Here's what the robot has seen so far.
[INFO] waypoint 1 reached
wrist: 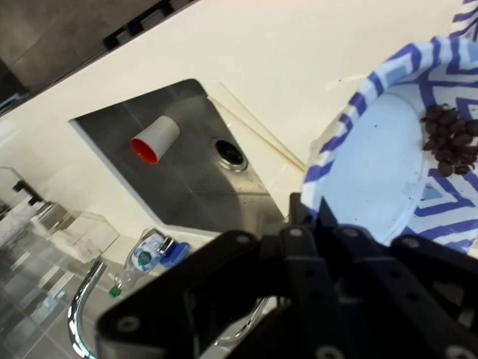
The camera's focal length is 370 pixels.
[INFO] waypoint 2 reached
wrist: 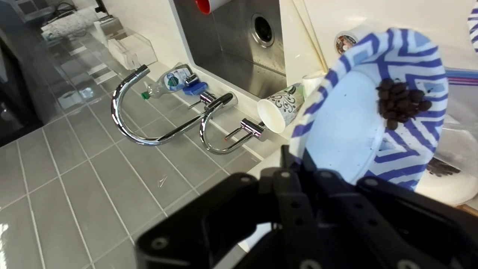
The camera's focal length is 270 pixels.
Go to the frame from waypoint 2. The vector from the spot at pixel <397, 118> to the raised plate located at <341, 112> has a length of 3.9 cm.
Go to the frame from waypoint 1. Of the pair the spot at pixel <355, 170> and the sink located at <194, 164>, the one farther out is the sink located at <194, 164>.
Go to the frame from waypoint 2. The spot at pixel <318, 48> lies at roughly 54.3 cm from the camera.
